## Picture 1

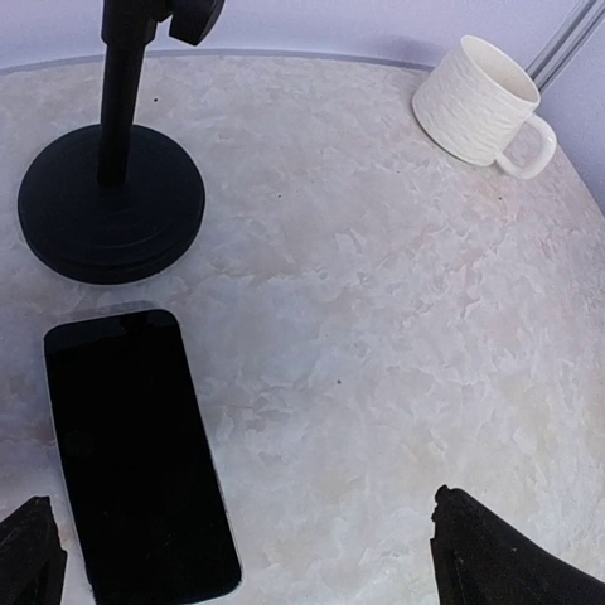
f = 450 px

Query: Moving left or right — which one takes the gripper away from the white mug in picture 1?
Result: left
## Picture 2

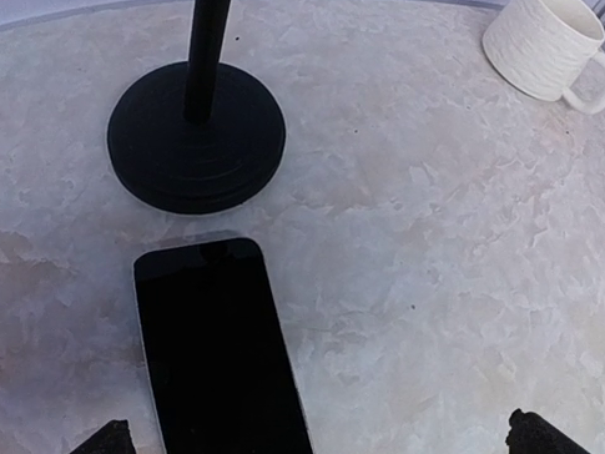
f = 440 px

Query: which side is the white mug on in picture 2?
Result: right
